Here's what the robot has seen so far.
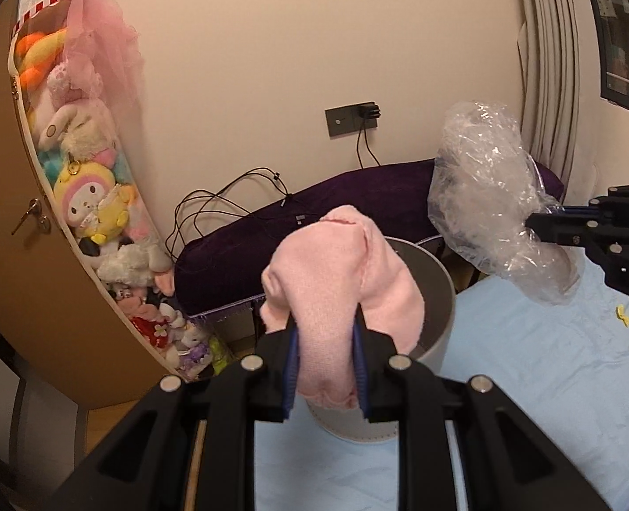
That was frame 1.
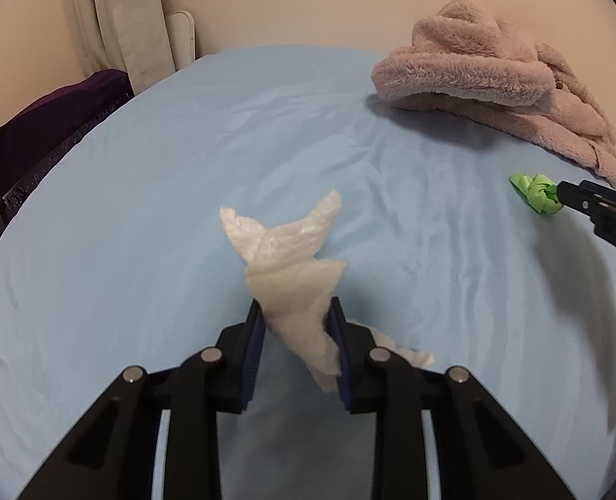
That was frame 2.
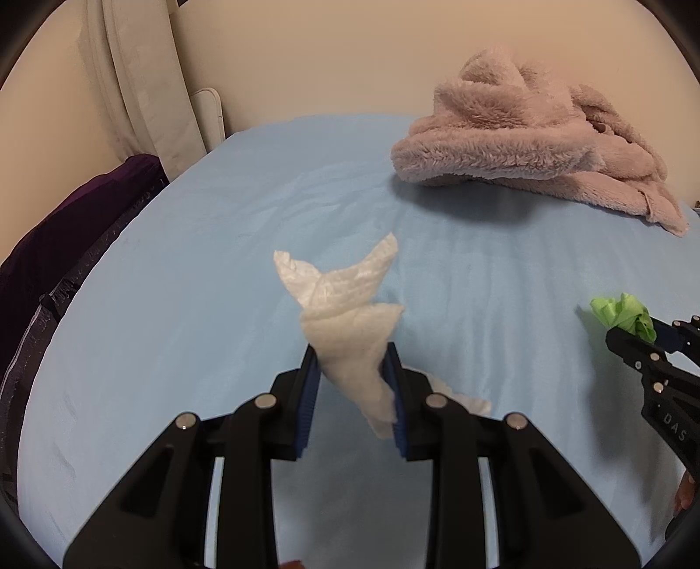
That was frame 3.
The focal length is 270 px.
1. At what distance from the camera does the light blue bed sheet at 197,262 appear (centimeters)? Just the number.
26
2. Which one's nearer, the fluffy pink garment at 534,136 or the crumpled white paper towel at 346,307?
crumpled white paper towel
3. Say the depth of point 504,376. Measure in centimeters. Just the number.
15
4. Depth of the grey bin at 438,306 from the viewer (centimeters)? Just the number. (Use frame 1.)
32
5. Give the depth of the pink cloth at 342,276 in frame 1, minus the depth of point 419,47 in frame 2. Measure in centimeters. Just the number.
-8
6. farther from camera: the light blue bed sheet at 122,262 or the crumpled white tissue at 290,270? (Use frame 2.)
light blue bed sheet
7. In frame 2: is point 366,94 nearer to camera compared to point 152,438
no
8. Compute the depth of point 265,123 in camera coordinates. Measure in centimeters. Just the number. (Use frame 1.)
71
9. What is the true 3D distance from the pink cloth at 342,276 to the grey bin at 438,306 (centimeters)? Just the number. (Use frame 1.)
27
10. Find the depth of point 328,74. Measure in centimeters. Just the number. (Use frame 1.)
67
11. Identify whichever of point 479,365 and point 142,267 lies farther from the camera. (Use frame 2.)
point 142,267
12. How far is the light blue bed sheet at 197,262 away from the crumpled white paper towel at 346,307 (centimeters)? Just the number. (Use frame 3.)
22
